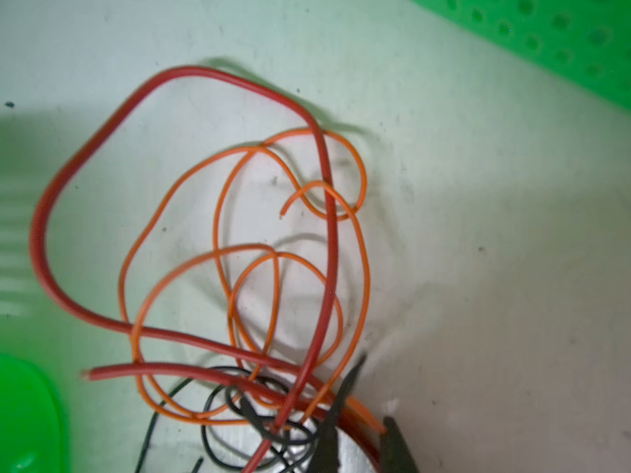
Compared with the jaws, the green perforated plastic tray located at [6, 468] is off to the left.
